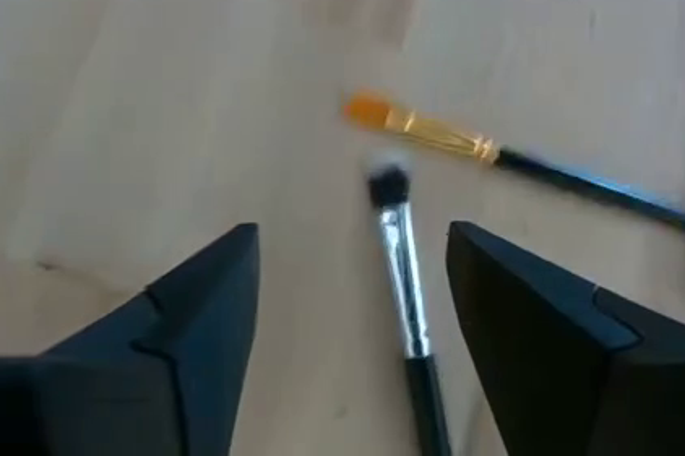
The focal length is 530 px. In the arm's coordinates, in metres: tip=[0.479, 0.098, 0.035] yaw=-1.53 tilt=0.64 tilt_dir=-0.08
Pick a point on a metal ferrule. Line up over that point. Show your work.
Metal ferrule: at (395, 215)
Spot straight below the gripper: (341, 264)
Gap right in the picture ≈ 0.016 m
Gap up in the picture ≈ 0.014 m
Picture right, in the arm's axes = (cos(yaw), sin(yaw)) = (cos(-1.53), sin(-1.53)) = (0.041, -0.999)
Picture up, in the arm's axes = (-sin(yaw), cos(yaw)) = (0.999, 0.041)
Move = gap right × picture right + gap up × picture up = 0.016 × (0.041, -0.999) + 0.014 × (0.999, 0.041) = (0.015, -0.015) m
Target = tip + move = (0.479, 0.098) + (0.015, -0.015) = (0.494, 0.083) m
Distance to move = √(0.015² + (-0.015)²) = 0.021 m
Lined up before moving (within 0.02 m)? 0.021 ≥ 0.02, so no
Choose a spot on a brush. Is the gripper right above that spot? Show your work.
Brush: at (380, 116)
Spot straight below the gripper: (341, 264)
Gap right in the picture ≈ 0.012 m
Gap up in the picture ≈ 0.045 m
Picture right, in the arm's axes = (cos(yaw), sin(yaw)) = (cos(-1.53), sin(-1.53)) = (0.041, -0.999)
Picture up, in the arm's axes = (-sin(yaw), cos(yaw)) = (0.999, 0.041)
Move = gap right × picture right + gap up × picture up = 0.012 × (0.041, -0.999) + 0.045 × (0.999, 0.041) = (0.045, -0.010) m
Target = tip + move = (0.479, 0.098) + (0.045, -0.010) = (0.524, 0.088) m
Distance to move = √(0.045² + (-0.010)²) = 0.046 m
Lined up (within 0.02 m)? 0.046 ≥ 0.02, so no
